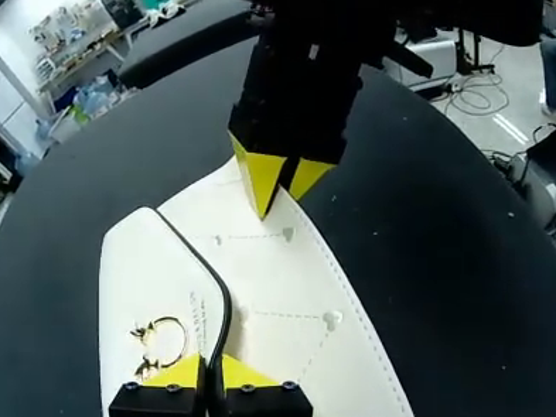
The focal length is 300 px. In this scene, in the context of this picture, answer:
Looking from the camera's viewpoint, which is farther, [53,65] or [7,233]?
[53,65]

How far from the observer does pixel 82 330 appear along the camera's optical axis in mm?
191

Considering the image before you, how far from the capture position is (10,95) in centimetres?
277.4

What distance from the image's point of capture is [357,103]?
0.284 m

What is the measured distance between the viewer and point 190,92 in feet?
1.435

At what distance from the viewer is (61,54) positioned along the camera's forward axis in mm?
3471

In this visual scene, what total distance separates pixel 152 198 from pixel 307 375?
0.773 feet

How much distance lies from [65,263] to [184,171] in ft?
0.535

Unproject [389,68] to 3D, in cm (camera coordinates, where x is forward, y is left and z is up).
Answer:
(153.8, -68.6, 82.3)

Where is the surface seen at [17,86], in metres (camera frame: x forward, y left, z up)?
(2.939, 3.638, 2.069)

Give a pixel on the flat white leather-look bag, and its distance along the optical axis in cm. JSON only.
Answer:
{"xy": [324, 344], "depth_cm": 10.3}

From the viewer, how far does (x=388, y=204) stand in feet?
0.646

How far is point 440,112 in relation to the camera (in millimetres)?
247

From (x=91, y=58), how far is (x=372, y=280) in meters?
4.935

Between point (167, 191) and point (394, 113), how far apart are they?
230mm

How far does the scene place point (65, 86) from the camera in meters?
3.542

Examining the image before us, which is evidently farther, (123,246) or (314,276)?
(123,246)

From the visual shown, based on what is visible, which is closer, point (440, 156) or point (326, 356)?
point (326, 356)
